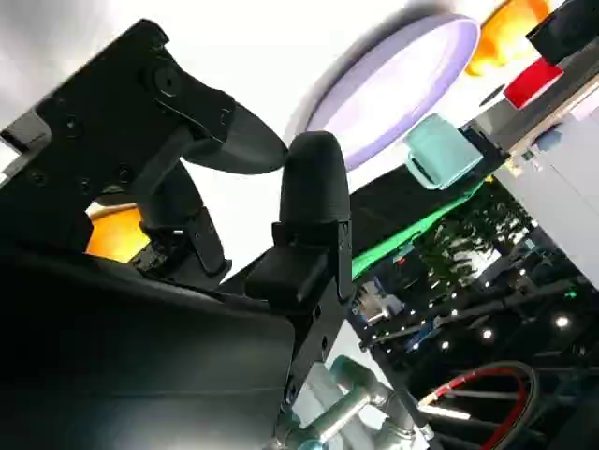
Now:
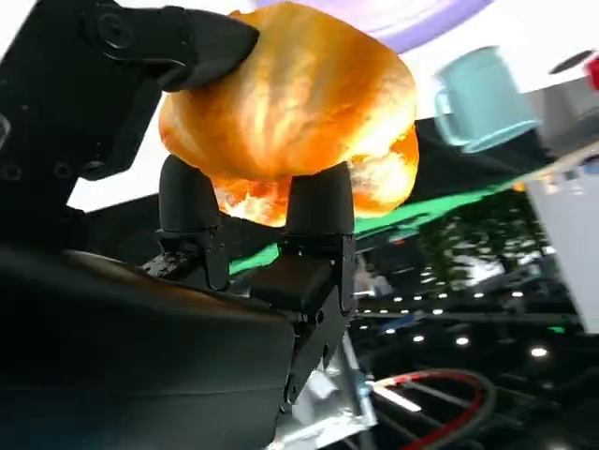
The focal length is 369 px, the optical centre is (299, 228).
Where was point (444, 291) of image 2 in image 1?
[453, 290]
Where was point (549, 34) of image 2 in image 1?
[470, 90]
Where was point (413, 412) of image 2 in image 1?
[465, 421]
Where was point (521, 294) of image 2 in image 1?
[526, 271]
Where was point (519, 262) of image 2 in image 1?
[513, 241]
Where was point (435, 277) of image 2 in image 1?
[441, 279]
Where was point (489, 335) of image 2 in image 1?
[511, 319]
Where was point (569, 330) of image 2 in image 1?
[581, 291]
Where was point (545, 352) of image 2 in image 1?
[568, 321]
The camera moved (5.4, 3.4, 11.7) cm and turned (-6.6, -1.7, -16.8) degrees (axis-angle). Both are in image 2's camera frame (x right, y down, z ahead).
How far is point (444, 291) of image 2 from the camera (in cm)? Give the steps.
In image 1: (453, 290)
Lens distortion: small
Without the rotation = (453, 290) rotated by (6.6, 1.7, 16.8) degrees = (444, 291)
Parallax in x = 444 - 444 = 0 px, too small to triangulate
Depth by eye: about 439.8 cm
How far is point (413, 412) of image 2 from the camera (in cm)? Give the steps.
In image 1: (465, 421)
Lens distortion: small
Without the rotation = (465, 421) rotated by (6.6, 1.7, 16.8) degrees = (414, 411)
Parallax in x = 414 - 413 = 1 px, too small to triangulate
Depth by eye: about 381.0 cm
